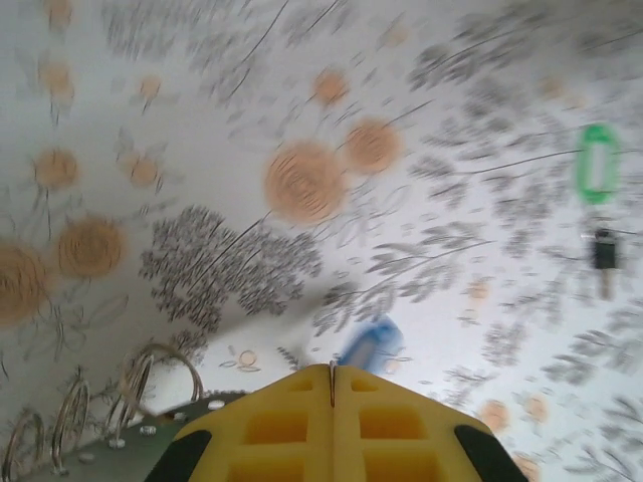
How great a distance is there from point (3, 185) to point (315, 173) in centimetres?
14.4

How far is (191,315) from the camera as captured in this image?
187 millimetres

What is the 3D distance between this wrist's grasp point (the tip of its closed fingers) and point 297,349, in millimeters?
105

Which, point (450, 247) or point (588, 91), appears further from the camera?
point (588, 91)

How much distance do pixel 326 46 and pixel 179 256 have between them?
13.4 centimetres

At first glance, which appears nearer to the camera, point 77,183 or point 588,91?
point 77,183

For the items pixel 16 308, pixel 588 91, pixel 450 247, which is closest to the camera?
pixel 16 308

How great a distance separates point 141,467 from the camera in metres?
0.178

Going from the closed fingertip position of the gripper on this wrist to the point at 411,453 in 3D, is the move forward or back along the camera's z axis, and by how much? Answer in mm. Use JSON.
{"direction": "back", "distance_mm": 36}

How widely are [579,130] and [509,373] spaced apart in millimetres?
151

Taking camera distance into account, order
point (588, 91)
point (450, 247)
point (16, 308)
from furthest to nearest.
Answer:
point (588, 91) > point (450, 247) > point (16, 308)

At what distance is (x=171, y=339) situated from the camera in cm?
18.5

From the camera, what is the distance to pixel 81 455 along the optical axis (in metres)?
0.175

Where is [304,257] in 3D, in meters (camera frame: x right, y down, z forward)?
(-0.010, 0.008, 0.199)

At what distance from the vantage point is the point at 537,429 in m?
0.217

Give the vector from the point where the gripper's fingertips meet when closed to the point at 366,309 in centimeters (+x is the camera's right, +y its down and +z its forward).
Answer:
(2.0, 0.1, 11.0)

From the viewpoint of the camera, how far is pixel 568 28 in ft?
0.778

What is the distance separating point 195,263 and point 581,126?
0.237 meters

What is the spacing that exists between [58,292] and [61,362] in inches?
1.24

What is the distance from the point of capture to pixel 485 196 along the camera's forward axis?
22.0cm

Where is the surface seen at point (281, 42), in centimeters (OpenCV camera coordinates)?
(-2.3, -10.4, 20.4)

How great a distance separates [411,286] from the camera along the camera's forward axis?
0.684 feet

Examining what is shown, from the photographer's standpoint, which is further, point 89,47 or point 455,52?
point 455,52

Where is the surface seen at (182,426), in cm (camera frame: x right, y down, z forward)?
(-6.7, 8.7, 18.3)

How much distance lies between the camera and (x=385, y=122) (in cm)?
21.2

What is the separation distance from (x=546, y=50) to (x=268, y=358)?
0.240 metres

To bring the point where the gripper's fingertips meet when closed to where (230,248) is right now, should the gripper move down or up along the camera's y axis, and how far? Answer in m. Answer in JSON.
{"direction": "up", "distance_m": 0.031}
